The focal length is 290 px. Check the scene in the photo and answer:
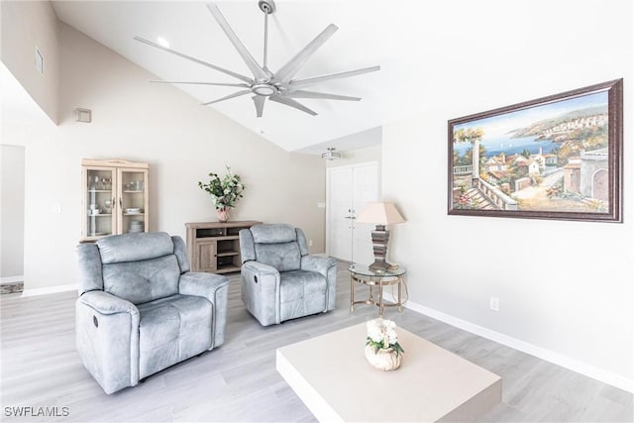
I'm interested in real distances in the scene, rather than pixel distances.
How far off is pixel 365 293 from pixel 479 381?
8.40 ft

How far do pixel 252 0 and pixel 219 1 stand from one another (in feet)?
1.17

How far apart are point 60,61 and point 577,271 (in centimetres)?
628

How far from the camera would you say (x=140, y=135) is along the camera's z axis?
4.52 m

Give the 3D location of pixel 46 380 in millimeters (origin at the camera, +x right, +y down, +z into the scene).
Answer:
(-1909, 1194, 2021)

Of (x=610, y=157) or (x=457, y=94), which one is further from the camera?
(x=457, y=94)

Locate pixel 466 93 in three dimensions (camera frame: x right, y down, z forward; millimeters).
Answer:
(1461, -1155, 2811)

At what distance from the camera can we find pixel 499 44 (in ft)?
7.25

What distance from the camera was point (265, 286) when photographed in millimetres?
2865

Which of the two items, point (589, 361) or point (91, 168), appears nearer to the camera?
point (589, 361)

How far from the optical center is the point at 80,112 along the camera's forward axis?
4051mm

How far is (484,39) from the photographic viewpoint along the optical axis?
221 centimetres

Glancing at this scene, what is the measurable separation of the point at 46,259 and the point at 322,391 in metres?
4.54

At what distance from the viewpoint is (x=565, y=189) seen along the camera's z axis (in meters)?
2.20

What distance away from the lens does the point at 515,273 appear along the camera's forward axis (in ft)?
8.29

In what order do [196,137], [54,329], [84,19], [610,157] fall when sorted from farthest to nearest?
[196,137], [84,19], [54,329], [610,157]

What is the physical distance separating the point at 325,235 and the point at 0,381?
5.23 m

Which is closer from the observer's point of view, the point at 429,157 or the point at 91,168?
the point at 429,157

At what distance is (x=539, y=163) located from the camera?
2342 millimetres

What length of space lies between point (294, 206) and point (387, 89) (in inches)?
137

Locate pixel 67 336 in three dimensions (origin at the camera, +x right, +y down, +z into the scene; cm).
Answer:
(-234, 117, 270)

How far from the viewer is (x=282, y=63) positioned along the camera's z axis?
3.33m

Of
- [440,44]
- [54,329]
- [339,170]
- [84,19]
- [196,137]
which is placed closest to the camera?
[440,44]
